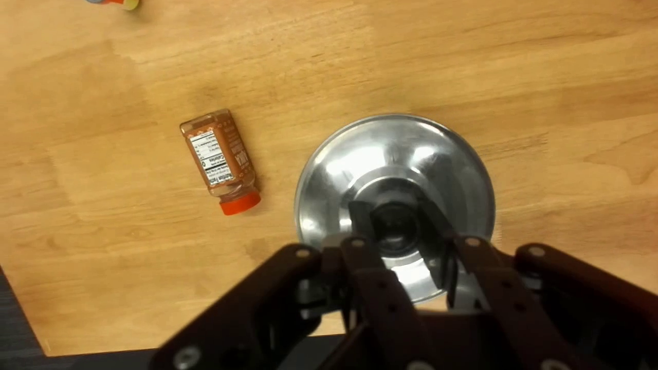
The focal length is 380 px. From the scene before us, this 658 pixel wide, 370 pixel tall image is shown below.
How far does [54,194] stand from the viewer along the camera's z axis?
47.3cm

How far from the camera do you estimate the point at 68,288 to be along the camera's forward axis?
0.519 metres

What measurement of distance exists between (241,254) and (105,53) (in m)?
0.271

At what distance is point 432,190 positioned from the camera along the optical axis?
6.99 inches

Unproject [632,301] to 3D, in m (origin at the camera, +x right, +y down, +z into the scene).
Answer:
(0.078, 0.030, 0.098)

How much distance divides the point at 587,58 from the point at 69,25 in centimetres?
52.4

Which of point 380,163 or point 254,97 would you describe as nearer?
point 380,163

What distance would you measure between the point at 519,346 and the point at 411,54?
0.338m

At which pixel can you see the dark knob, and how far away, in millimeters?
[395,228], 166 millimeters

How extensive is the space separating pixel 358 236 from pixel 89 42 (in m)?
0.421

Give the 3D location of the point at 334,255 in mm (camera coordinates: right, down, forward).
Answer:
(1, 23, 126)

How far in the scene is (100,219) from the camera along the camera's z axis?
1.563 feet

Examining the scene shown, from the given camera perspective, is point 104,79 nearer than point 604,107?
No

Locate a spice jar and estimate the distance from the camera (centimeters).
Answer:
(221, 154), 38.2 centimeters

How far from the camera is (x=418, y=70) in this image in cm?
37.4

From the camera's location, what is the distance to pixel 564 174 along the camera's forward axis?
389 mm

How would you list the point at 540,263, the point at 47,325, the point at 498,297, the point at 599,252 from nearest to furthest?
the point at 498,297 < the point at 540,263 < the point at 599,252 < the point at 47,325

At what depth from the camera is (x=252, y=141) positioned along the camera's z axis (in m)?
0.419

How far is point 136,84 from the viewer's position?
1.358 ft
